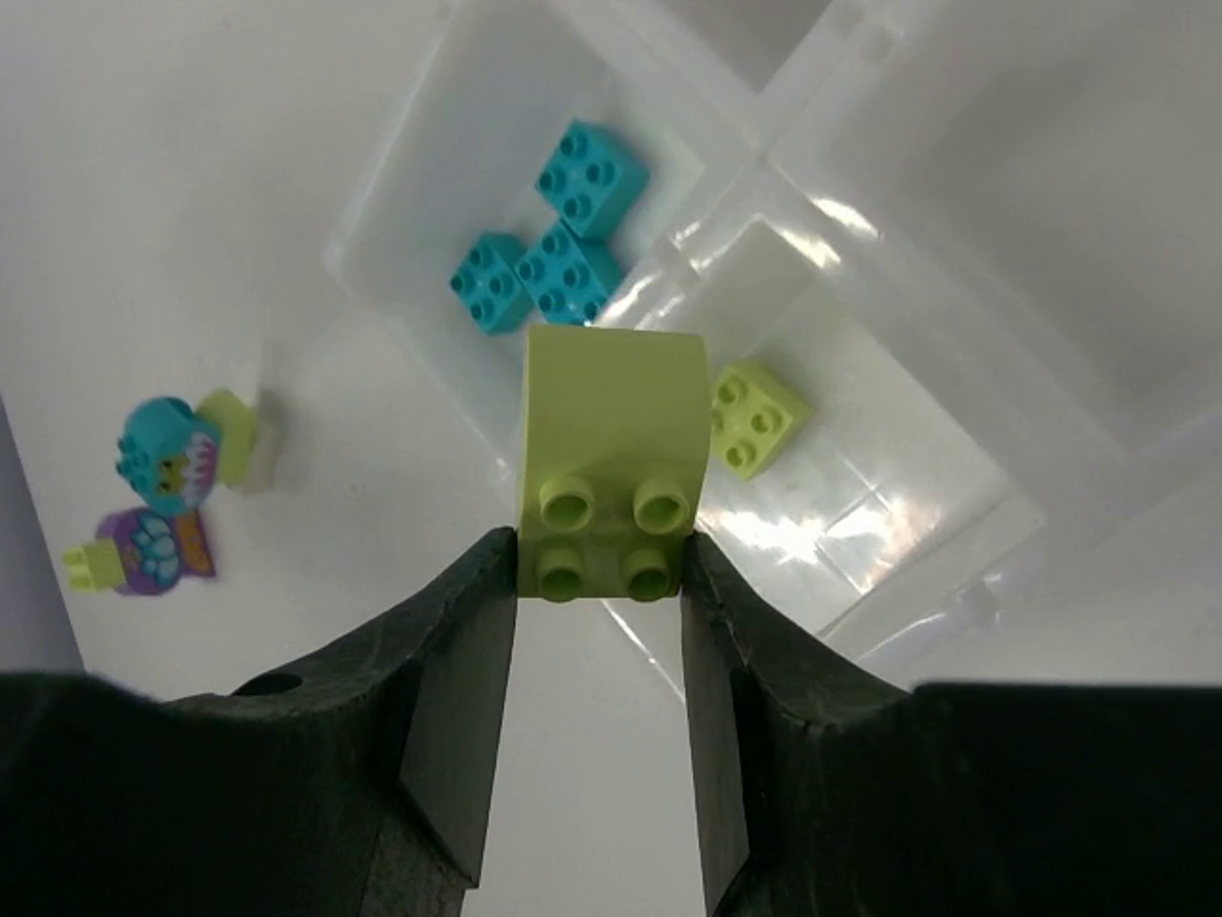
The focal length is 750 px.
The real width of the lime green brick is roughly 3 cm.
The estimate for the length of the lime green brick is 5 cm.
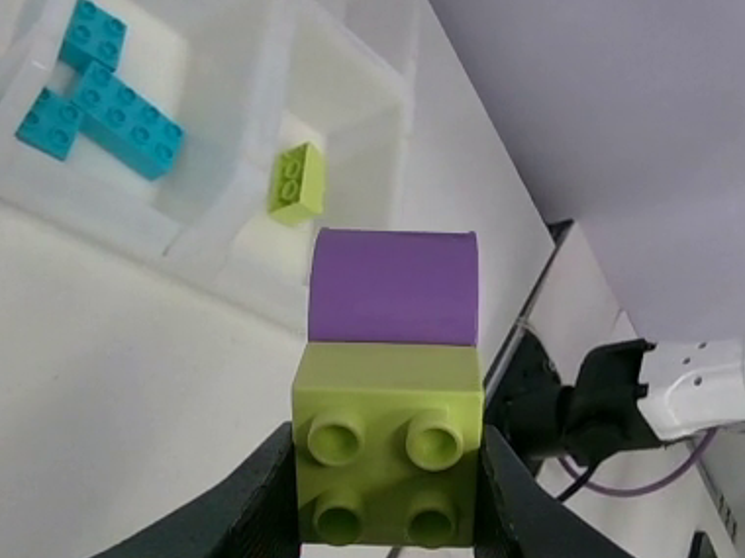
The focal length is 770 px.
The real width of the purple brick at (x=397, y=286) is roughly 3 cm.
